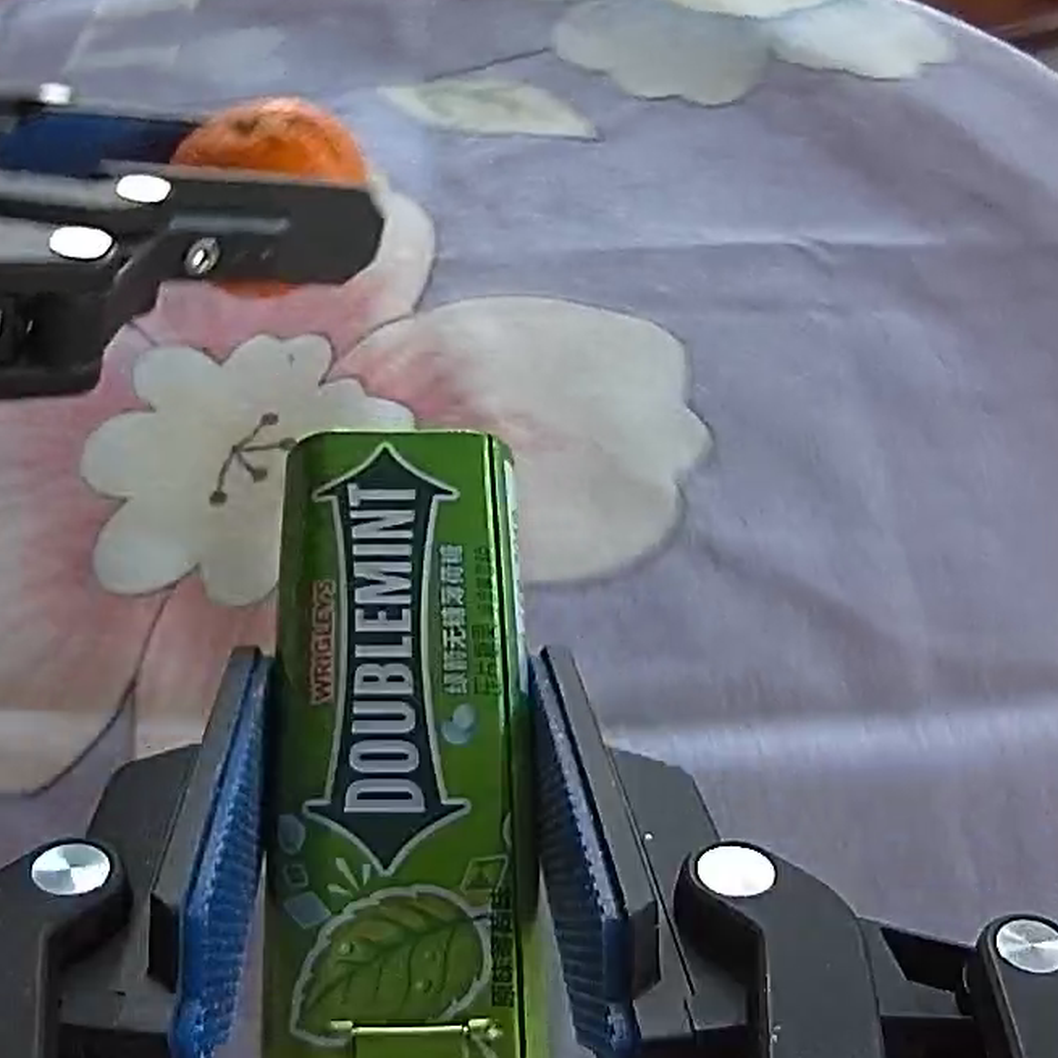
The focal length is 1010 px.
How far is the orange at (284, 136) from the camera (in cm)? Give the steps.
True size ≈ 3.1 cm
Opposite edges: (197, 127), (357, 144)
Apparent size = sqrt((357 - 197)^2 + (144 - 127)^2) = 161 px
Distance = focal length * true size / apparent size = 1010 * 3.1 / 161 = 19.4 cm
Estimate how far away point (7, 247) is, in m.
0.114
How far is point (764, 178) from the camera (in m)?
0.219
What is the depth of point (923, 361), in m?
0.180
